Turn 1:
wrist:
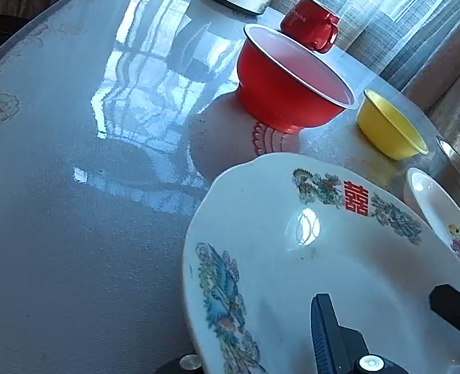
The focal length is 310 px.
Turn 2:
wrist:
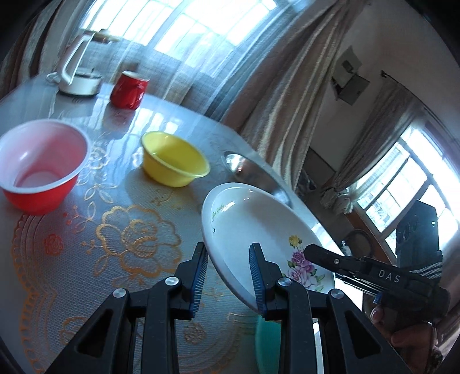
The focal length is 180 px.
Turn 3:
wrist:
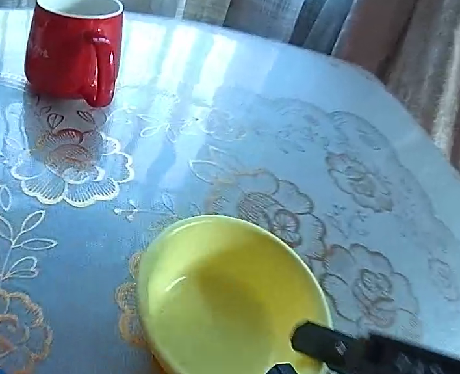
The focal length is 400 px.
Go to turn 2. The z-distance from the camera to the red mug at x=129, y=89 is 12.0 inches.
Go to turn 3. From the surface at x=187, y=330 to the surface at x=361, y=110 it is 19.6 inches.
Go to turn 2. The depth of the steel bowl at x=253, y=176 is 15.5 inches.
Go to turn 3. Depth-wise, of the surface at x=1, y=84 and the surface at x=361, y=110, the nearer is the surface at x=1, y=84.
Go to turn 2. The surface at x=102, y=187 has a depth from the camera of 6.7 inches.
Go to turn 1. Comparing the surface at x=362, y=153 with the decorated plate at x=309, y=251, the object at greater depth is the surface at x=362, y=153.
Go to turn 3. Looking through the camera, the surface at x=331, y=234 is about 13.6 inches away.
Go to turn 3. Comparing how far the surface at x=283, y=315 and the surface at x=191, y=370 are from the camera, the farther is the surface at x=283, y=315.
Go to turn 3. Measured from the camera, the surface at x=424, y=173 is 21.3 inches away.
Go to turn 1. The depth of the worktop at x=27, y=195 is 4.8 inches.
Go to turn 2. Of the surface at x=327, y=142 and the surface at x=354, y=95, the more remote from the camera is the surface at x=327, y=142.
